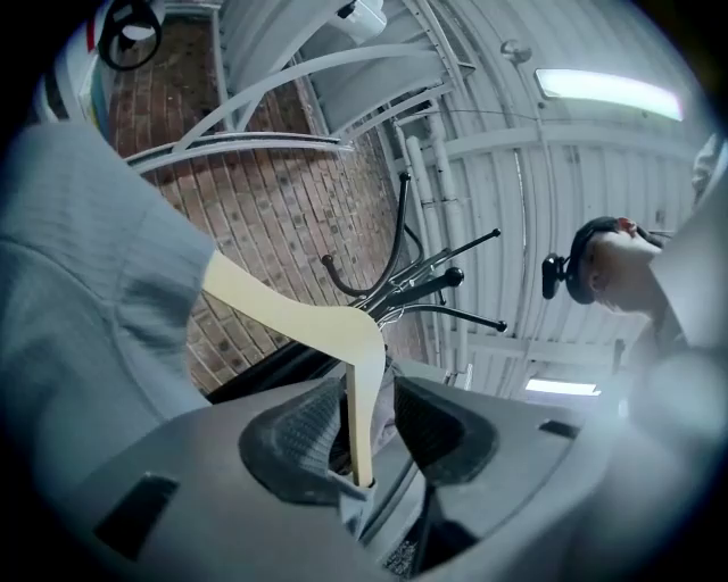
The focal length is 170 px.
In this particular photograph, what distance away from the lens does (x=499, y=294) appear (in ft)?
5.082

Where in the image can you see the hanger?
(298, 324)

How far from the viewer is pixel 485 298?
1.666m

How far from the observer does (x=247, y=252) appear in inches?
21.03

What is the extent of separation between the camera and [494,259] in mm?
1429

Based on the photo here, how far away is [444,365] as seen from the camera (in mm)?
1943

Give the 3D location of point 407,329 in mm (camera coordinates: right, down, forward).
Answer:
(369, 341, 1546)

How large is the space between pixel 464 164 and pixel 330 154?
45.91 inches

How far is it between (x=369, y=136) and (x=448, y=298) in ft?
4.973

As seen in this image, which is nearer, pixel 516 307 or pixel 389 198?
pixel 389 198

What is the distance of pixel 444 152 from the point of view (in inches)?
36.32

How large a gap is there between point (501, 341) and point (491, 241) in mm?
1159

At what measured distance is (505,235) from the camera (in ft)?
4.162

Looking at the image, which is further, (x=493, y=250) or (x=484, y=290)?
(x=484, y=290)

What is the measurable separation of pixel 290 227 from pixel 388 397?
2.295 feet

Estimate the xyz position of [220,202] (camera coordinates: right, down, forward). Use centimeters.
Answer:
(-50.1, -30.5, 43.7)

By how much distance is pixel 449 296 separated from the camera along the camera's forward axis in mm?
1514

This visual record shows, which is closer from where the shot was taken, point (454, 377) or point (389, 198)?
point (454, 377)
